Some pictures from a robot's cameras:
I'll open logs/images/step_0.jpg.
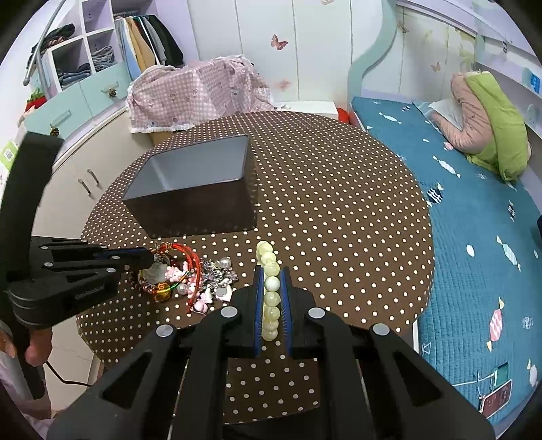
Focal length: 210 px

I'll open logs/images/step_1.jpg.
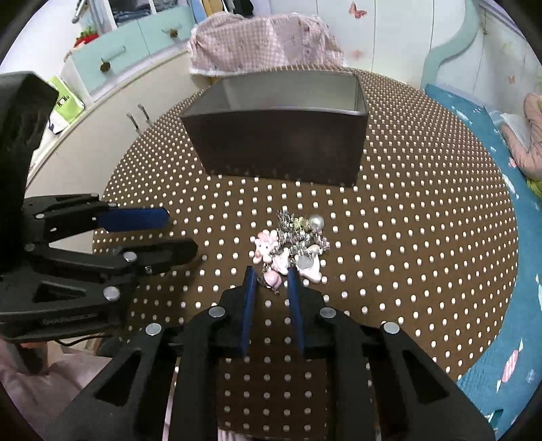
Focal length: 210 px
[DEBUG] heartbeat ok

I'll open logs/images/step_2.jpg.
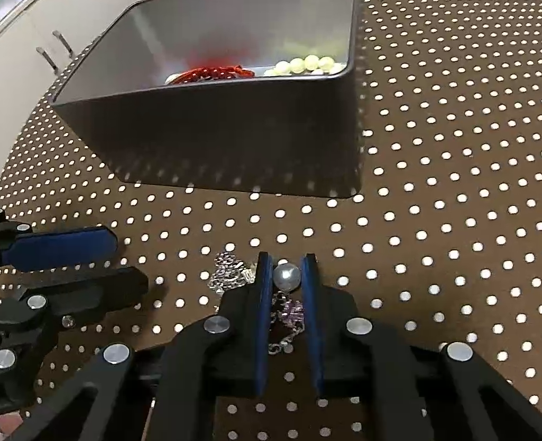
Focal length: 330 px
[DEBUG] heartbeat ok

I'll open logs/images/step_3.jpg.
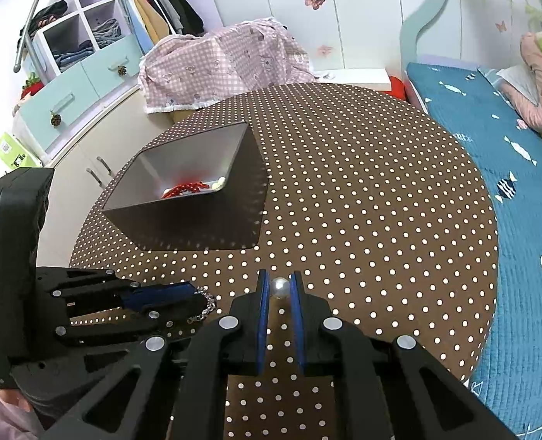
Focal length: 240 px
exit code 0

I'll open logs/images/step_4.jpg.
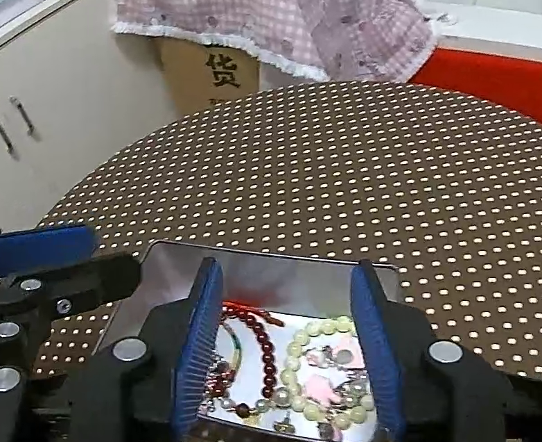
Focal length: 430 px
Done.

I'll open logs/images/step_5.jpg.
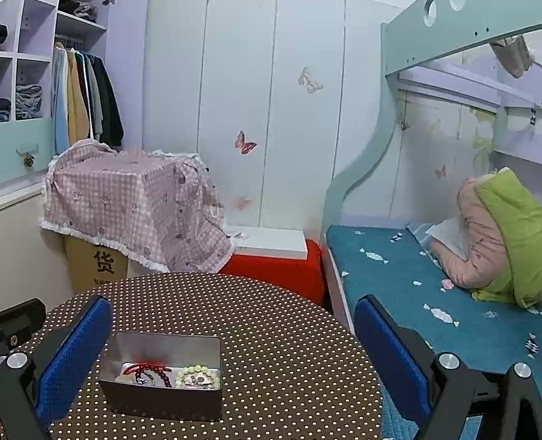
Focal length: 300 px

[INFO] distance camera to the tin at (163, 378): 352 millimetres
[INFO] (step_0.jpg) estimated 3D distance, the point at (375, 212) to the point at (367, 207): 12 millimetres
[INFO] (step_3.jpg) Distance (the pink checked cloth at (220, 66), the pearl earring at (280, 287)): 926 millimetres
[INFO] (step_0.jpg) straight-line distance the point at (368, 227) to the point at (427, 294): 98 millimetres
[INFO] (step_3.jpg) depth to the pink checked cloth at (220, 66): 779 millimetres
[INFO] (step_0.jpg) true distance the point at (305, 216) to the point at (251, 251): 70 millimetres
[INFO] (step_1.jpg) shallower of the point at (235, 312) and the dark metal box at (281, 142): the point at (235, 312)
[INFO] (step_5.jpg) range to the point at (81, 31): 1209 millimetres
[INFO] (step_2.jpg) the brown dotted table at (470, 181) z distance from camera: 130 millimetres
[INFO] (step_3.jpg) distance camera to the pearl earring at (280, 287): 136 millimetres
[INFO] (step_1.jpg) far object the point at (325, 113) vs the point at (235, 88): the point at (235, 88)
